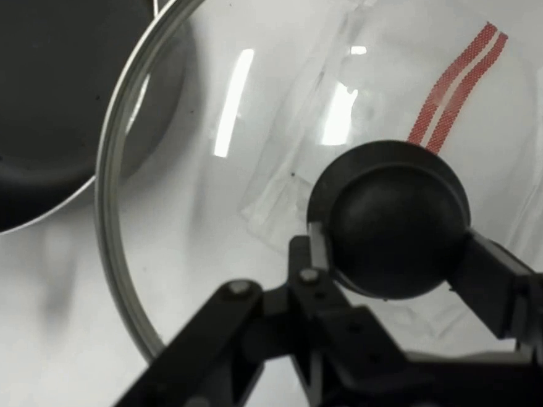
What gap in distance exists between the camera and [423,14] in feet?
1.044

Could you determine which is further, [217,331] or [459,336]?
[459,336]

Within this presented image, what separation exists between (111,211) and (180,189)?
152 millimetres

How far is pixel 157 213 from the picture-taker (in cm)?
36.0

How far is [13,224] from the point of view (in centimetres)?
27.0

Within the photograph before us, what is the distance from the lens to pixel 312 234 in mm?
155

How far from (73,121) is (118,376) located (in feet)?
0.672

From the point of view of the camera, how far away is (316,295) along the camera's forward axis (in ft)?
0.381

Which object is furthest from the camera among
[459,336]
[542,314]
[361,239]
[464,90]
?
[459,336]

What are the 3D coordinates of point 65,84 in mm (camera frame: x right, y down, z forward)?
(-154, -89, 353)

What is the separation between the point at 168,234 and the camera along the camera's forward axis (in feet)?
1.186

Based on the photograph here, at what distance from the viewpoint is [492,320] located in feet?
0.437

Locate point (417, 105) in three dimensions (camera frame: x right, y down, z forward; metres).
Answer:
(0.103, -0.069, 0.313)

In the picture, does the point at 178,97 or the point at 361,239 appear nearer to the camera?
the point at 361,239

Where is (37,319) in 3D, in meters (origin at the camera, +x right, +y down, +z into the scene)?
(-0.185, 0.093, 0.377)

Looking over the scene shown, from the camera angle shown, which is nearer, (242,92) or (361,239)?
(361,239)

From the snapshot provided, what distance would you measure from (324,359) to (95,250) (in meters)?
0.307

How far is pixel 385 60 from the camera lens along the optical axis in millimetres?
313

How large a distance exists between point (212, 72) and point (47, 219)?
0.172 m

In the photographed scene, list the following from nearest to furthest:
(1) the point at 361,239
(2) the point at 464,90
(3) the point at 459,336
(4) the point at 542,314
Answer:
(4) the point at 542,314 → (1) the point at 361,239 → (2) the point at 464,90 → (3) the point at 459,336

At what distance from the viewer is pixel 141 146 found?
0.351 m

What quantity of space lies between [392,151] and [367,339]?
3.75 inches

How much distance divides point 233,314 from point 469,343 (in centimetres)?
30.8
